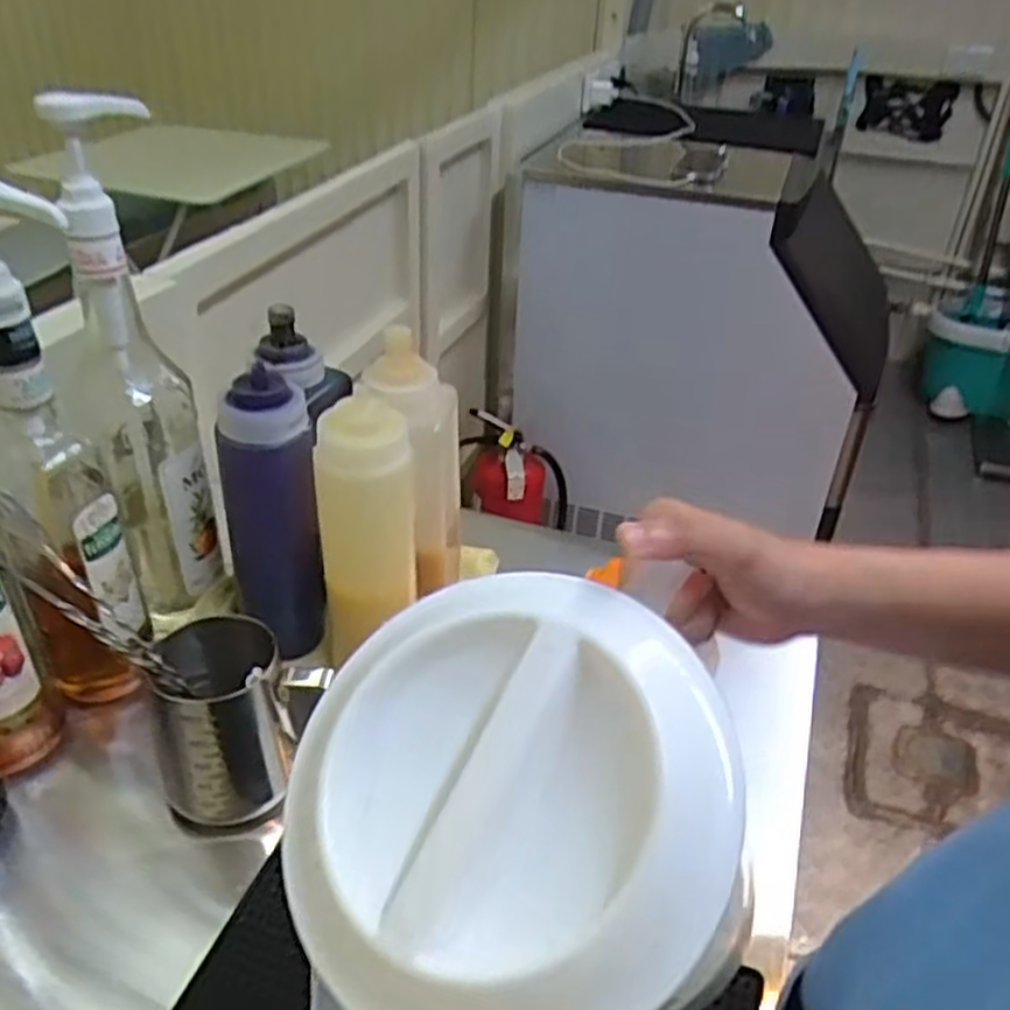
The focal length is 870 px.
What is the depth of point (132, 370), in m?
0.587
